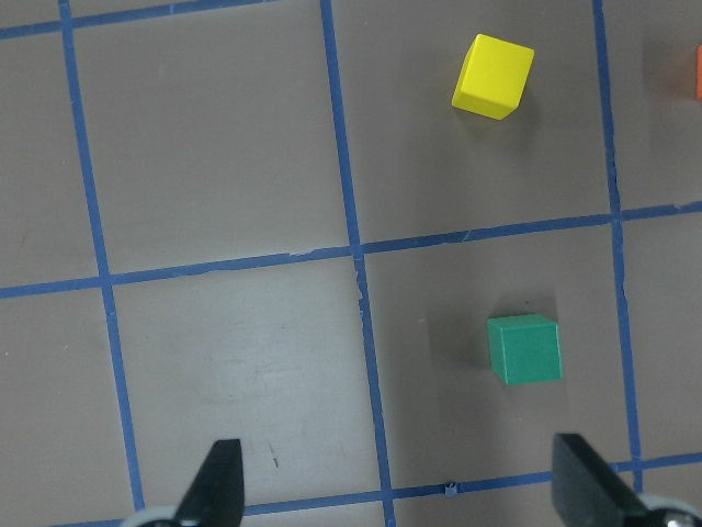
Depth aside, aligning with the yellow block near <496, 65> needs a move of 10.2 cm right and 19.1 cm up.
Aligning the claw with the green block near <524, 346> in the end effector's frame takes 13.0 cm right and 4.1 cm down.
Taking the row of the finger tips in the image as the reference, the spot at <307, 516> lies below it.
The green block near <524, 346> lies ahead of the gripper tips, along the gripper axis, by 26.8 cm.
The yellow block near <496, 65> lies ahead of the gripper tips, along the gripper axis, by 28.0 cm.
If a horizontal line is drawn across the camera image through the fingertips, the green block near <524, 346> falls above it.
